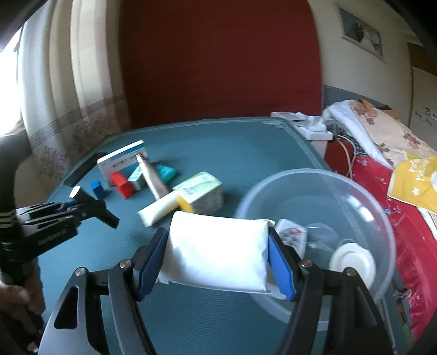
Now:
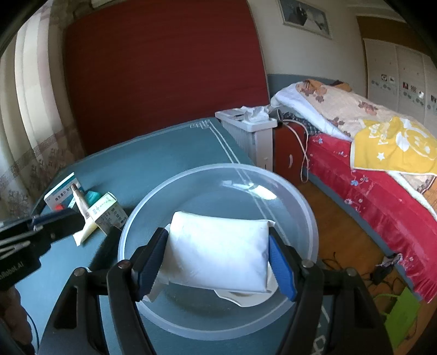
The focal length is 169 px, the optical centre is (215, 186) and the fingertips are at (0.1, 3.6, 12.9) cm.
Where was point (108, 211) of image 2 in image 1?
[208, 194]
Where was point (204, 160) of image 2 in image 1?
[290, 160]
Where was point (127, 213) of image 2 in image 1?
[223, 200]
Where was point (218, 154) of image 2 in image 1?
[303, 158]
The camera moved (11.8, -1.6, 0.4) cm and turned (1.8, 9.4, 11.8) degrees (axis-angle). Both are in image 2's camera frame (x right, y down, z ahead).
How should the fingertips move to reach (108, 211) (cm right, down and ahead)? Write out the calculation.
Same point in image 1: (208, 194)
Lens distortion: too large to triangulate
Depth ~ 21.4 cm
Right of the camera ~ -16.1 cm
Down from the camera ~ 3.8 cm
From the fingertips = (right, down, depth) - fingertips = (-16.1, 3.8, 21.4) - (0.1, 3.6, 12.9) = (-16.2, 0.2, 8.5) cm
Between the fingers? no
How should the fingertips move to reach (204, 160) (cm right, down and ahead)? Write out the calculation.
Same point in image 1: (290, 160)
Lens distortion: too large to triangulate
Depth ~ 35.9 cm
Right of the camera ~ -2.4 cm
Down from the camera ~ -5.7 cm
From the fingertips = (right, down, depth) - fingertips = (-2.4, -5.7, 35.9) - (0.1, 3.6, 12.9) = (-2.5, -9.3, 23.0) cm
Between the fingers? no
